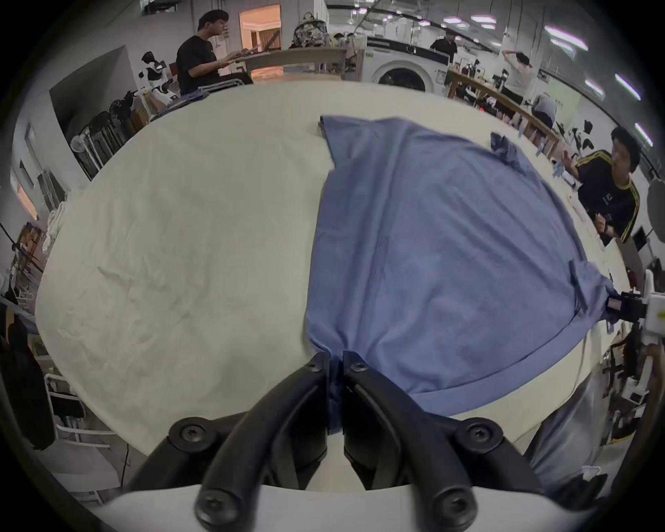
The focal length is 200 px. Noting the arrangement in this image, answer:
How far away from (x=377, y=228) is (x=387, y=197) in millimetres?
53

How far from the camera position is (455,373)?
0.160m

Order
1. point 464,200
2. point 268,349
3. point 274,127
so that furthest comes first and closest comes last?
1. point 274,127
2. point 464,200
3. point 268,349

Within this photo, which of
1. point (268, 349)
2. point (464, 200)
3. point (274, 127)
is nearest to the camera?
point (268, 349)

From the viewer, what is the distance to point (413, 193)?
9.69 inches

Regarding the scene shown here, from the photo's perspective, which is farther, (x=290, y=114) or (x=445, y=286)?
(x=290, y=114)

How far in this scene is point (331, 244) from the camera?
0.710 ft

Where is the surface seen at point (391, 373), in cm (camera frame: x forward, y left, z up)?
(16.0, -5.4, -9.8)

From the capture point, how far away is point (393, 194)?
241 millimetres

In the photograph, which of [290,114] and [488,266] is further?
[290,114]

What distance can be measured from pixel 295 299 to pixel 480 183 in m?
0.365

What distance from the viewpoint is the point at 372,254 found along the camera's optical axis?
20.7 cm

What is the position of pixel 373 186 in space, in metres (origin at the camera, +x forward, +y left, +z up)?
(0.243, -0.054, 0.105)

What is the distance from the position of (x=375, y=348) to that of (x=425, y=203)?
19.7 cm

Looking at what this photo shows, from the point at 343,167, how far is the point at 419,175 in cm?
11.7

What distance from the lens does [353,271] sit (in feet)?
0.663

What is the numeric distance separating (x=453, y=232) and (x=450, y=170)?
13.8 cm

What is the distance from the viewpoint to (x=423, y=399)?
15.4 cm

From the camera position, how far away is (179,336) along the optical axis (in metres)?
0.179

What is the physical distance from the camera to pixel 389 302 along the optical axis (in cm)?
18.1

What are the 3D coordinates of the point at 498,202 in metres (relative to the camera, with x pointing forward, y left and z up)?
(0.255, -0.291, 0.114)

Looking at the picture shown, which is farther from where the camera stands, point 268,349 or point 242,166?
point 242,166

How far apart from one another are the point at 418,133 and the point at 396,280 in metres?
0.333
